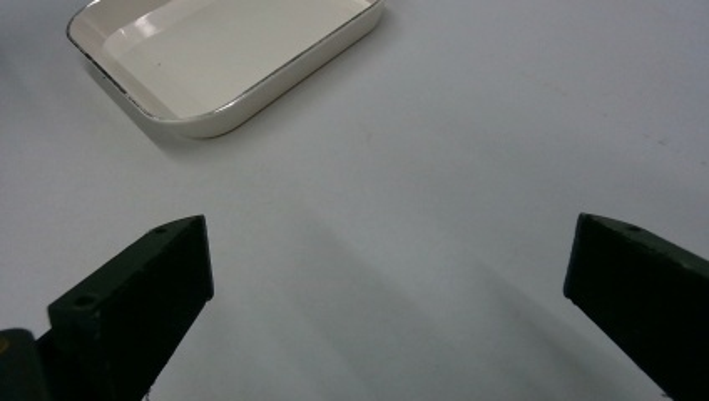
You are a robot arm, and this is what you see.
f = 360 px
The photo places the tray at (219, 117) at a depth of 15.8 cm.
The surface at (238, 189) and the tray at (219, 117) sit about 3.3 cm from each other.
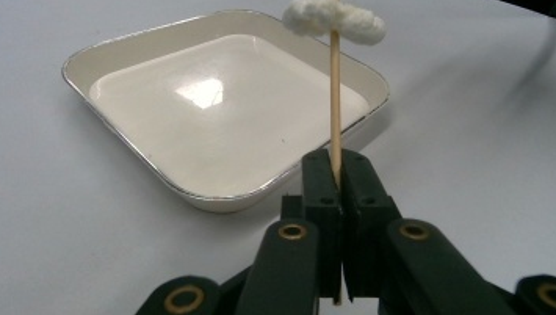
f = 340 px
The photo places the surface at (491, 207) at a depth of 16.8 cm.
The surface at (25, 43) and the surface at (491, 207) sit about 31.0 cm from each other.
